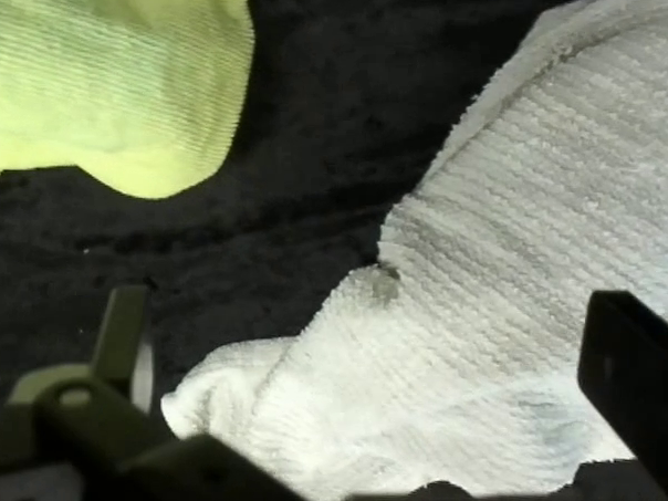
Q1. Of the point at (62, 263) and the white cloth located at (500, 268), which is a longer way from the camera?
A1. point at (62, 263)

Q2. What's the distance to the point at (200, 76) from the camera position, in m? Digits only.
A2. 0.270

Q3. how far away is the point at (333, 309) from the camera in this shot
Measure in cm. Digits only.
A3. 29.5

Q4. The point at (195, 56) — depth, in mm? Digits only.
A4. 266

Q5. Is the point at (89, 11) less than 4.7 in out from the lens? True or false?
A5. False

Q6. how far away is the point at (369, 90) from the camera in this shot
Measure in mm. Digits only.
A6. 318

